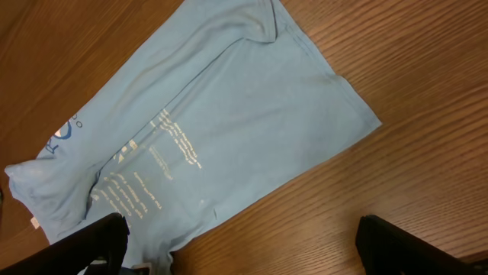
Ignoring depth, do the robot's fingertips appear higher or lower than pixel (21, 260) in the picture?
higher
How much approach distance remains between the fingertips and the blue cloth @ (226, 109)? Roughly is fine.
~12 in
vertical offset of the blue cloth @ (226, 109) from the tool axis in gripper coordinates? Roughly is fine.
2 in down
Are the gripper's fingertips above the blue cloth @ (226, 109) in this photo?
no
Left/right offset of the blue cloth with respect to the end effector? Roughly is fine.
1 in left
